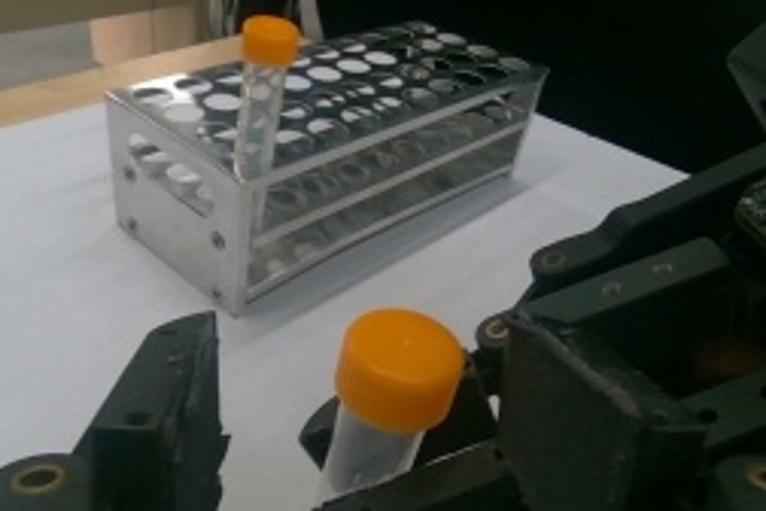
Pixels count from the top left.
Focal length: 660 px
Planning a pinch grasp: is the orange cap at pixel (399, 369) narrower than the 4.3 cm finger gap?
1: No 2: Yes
2
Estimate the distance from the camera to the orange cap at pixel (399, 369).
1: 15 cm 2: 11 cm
2
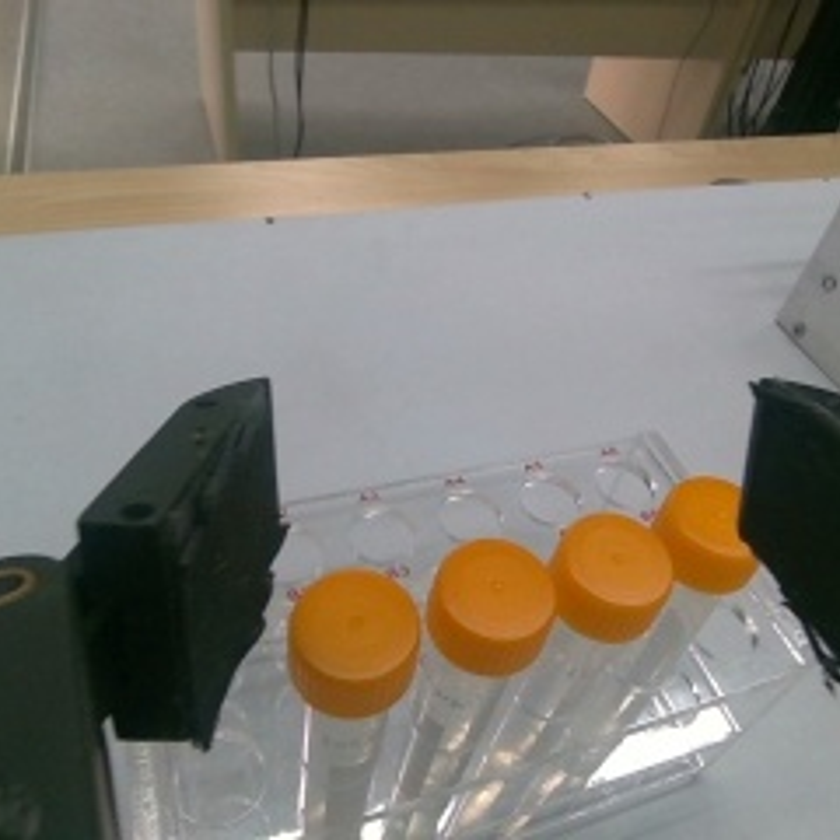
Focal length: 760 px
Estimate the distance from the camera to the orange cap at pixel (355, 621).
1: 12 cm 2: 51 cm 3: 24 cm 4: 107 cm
1
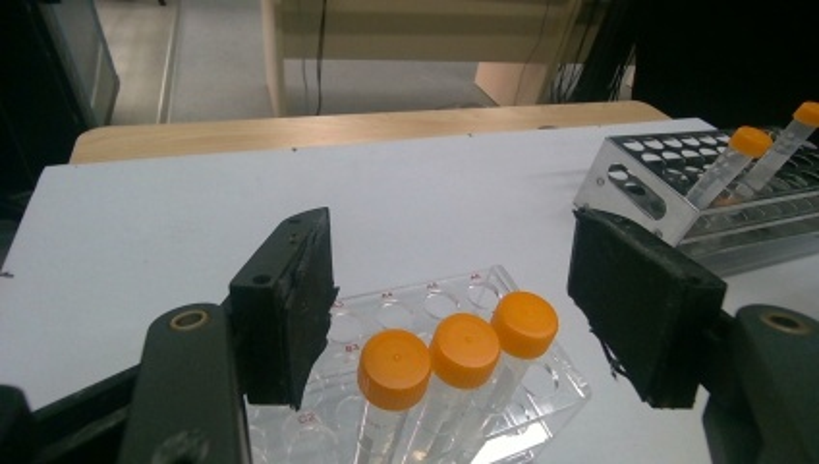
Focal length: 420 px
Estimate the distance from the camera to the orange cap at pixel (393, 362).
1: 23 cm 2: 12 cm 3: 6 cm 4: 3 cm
2
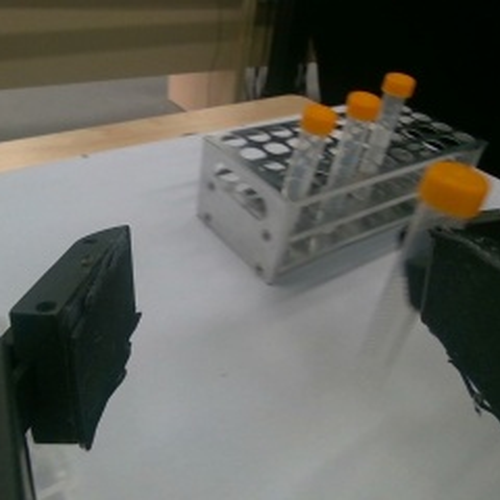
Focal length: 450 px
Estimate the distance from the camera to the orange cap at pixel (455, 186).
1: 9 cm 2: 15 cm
2
